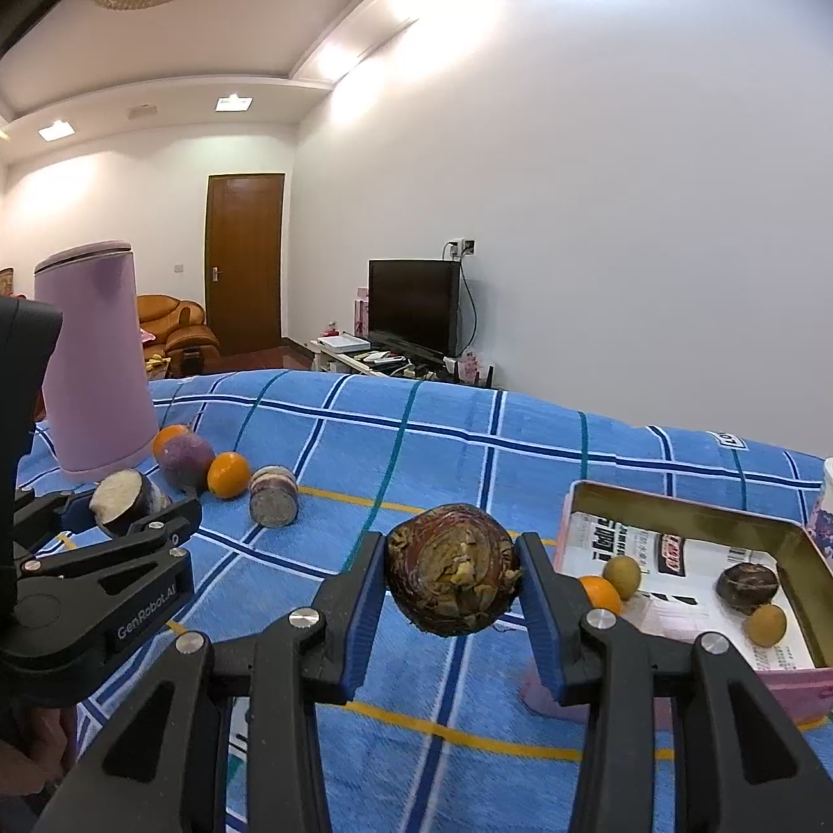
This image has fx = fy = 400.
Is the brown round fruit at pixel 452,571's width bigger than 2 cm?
Yes
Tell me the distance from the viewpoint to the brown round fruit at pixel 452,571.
The depth is 0.100 m.
